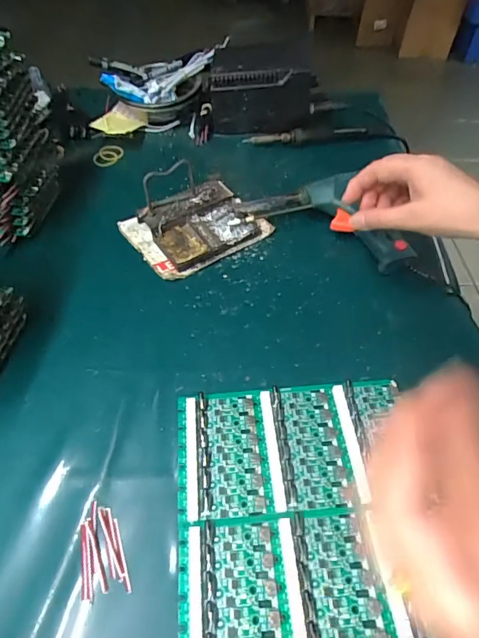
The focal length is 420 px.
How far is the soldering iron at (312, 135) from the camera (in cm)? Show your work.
Edge pixels: (245, 138), (367, 133)
True span across the view ≈ 17.7 cm
Span in pixels = √((367 - 245)² + (138 - 133)²) = 122 px
Distance from the camera = focal length × true span / span in pixels = 420 × 17.7 / 122 = 60.9 cm
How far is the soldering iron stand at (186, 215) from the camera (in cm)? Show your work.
Edge pixels: (147, 173), (239, 250)
True span across the view ≈ 13.8 cm
Span in pixels = √((239 - 147)² + (250 - 173)²) = 120 px
Distance from the camera = focal length × true span / span in pixels = 420 × 13.8 / 120 = 48.3 cm
